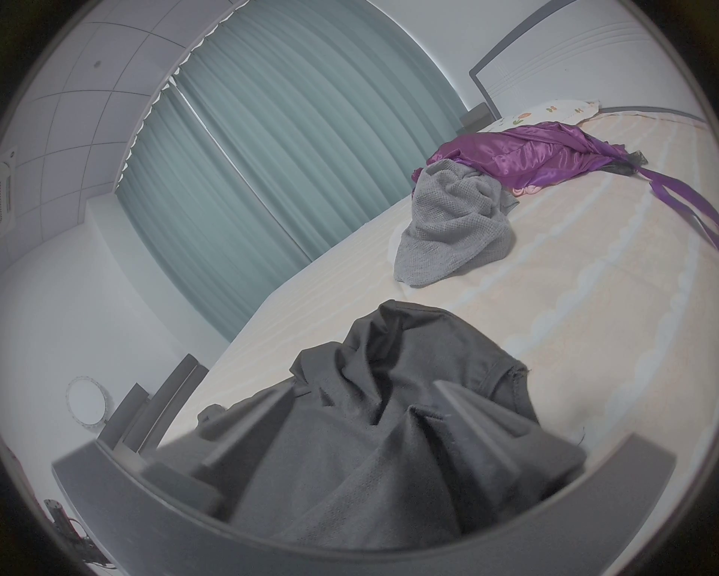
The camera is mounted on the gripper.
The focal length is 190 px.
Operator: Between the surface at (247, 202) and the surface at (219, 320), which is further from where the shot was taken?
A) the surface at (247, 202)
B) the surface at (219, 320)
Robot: B
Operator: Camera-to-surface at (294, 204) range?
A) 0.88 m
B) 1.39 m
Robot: B
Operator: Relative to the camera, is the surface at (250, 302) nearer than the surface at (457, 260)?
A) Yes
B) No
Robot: B
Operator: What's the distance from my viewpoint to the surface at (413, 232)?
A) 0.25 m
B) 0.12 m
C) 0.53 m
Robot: A
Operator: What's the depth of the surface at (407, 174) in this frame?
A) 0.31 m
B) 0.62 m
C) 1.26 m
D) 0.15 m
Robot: C
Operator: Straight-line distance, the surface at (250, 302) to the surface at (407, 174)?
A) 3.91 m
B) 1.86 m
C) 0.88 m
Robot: B
